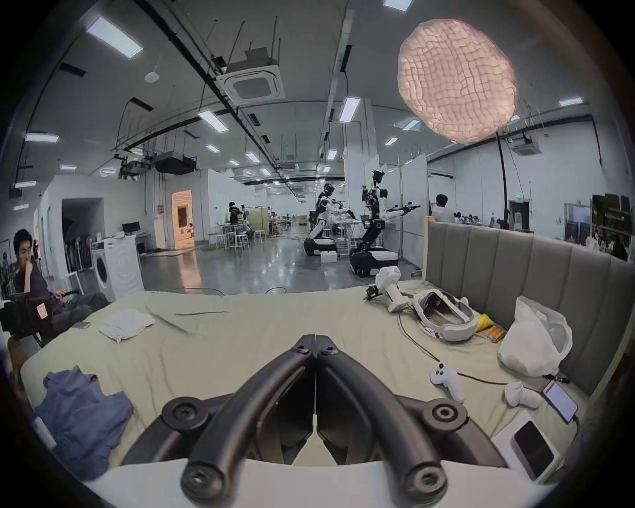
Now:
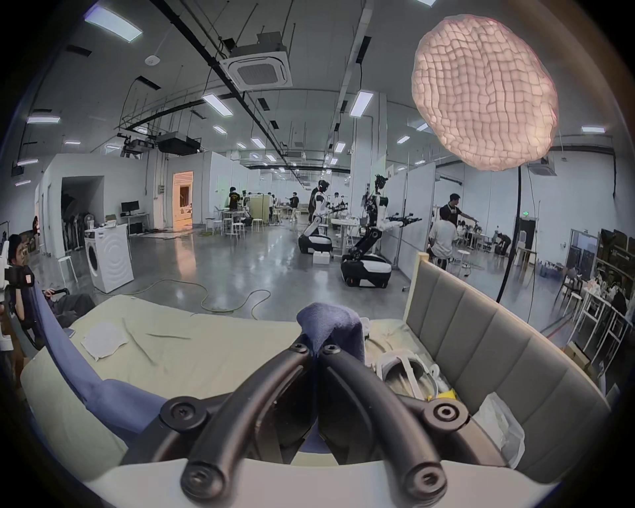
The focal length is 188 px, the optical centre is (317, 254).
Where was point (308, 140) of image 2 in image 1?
[299, 152]
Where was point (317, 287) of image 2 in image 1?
[330, 281]
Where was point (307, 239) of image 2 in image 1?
[312, 241]
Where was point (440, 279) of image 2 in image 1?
[448, 230]
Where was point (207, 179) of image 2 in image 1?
[205, 196]
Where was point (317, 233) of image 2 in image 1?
[320, 236]
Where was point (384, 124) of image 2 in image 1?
[371, 128]
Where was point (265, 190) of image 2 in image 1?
[262, 204]
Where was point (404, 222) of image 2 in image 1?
[404, 210]
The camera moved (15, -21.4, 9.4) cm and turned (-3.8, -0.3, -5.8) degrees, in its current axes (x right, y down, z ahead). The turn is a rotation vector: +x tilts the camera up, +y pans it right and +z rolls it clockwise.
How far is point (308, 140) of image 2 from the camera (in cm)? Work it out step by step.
In image 1: (299, 152)
Lens distortion: too large to triangulate
Estimated depth ≈ 648.2 cm
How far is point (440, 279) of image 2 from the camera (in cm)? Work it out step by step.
In image 1: (448, 230)
Lens distortion: too large to triangulate
Estimated depth ≈ 66.3 cm
